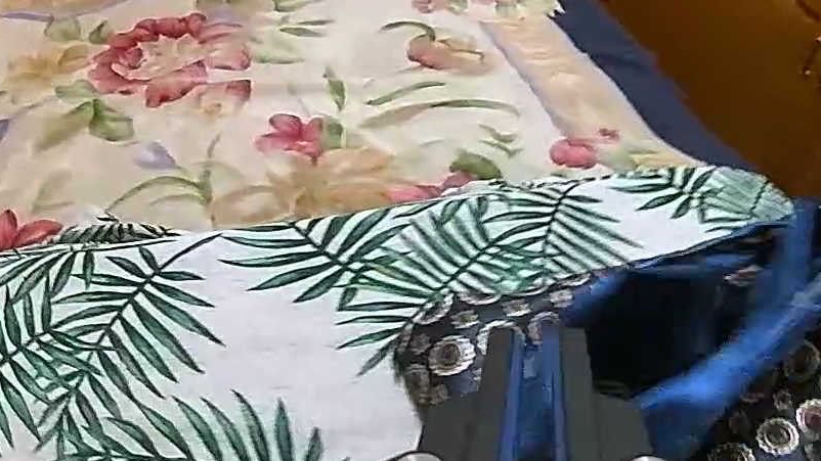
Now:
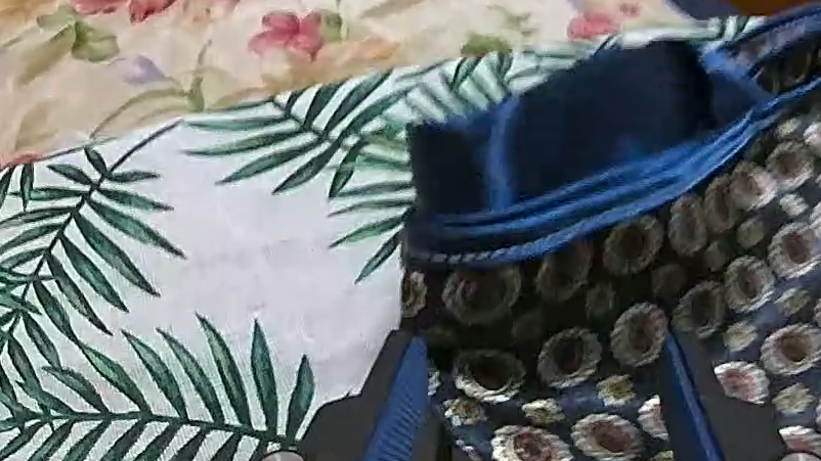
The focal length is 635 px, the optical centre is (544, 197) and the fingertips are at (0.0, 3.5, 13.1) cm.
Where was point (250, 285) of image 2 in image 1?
[274, 371]
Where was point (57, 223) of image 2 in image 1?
[116, 305]
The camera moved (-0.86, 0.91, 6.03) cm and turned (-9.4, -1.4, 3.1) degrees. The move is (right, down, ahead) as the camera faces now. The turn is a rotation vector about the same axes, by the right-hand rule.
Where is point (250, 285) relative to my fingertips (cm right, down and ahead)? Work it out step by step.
Match in image 1: (274, 371)
Lens distortion: too large to triangulate
Depth by eye: about 16.8 cm
Right of the camera: about -8.5 cm
Down from the camera: about 2.5 cm
Offset = (right, down, depth) - fingertips = (-8.5, 2.5, 16.8) - (0.0, 3.5, 13.1) = (-8.5, -1.0, 3.7) cm
Between the fingers? no
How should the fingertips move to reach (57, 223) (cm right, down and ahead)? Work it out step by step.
Match in image 1: (116, 305)
Lens distortion: too large to triangulate
Depth by eye: about 16.3 cm
Right of the camera: about -16.0 cm
Down from the camera: about 0.8 cm
Offset = (right, down, depth) - fingertips = (-16.0, 0.8, 16.3) - (0.0, 3.5, 13.1) = (-16.0, -2.7, 3.2) cm
Between the fingers? no
